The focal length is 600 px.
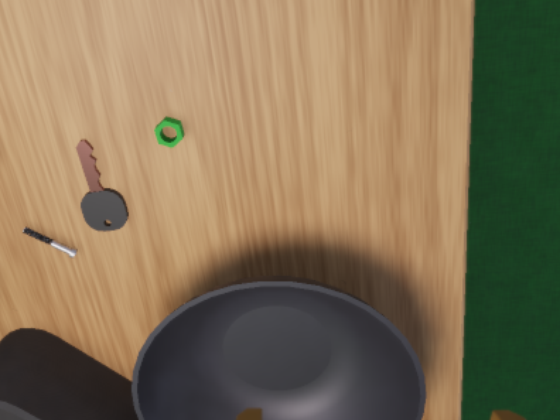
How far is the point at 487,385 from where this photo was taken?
4.566 ft

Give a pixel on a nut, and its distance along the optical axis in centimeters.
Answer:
(164, 137), 29.8 centimeters

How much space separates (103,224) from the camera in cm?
32.0

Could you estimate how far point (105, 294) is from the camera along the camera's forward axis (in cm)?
34.7

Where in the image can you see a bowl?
(289, 369)

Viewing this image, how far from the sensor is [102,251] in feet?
1.091

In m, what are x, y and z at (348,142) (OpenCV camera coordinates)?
(0.034, -0.034, 0.302)

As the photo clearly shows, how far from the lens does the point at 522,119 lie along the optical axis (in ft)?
3.608

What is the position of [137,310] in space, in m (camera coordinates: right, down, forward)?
(-0.085, 0.060, 0.352)

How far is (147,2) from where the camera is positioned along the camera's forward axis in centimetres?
27.1

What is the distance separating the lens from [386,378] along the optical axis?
34.5 centimetres

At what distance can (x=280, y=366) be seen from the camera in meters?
0.366

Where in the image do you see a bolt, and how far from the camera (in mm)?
[51,242], 325 mm

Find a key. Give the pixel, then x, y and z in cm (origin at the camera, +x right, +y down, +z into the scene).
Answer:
[99, 197], at (-9.6, -0.7, 31.3)
